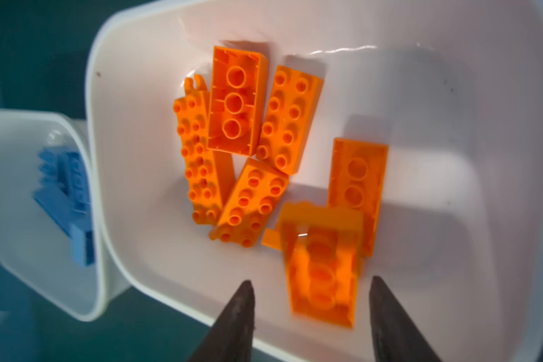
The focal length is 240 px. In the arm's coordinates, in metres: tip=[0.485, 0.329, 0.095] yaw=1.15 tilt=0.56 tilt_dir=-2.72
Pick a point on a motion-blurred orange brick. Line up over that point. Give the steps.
Motion-blurred orange brick: pixel (320, 273)
Going straight down, the gripper lands at: (328, 266)
Gap right in the image ≈ -0.005 m
Gap up in the image ≈ -0.004 m
Image right, in the arm's axes = (cos(yaw), sin(yaw)) = (cos(1.15), sin(1.15)) = (0.408, 0.913)
Image up, in the arm's axes = (-sin(yaw), cos(yaw)) = (-0.913, 0.408)
Move = gap right × image right + gap up × image up = -0.005 × (0.408, 0.913) + (-0.004) × (-0.913, 0.408) = (0.002, -0.006) m
New position = tip + move = (0.485, 0.329) + (0.002, -0.006) = (0.487, 0.323) m
Length of the move = √(0.002² + (-0.006)²) = 0.006 m
Lined up before moving (within 0.02 m)? 0.006 < 0.02, so yes
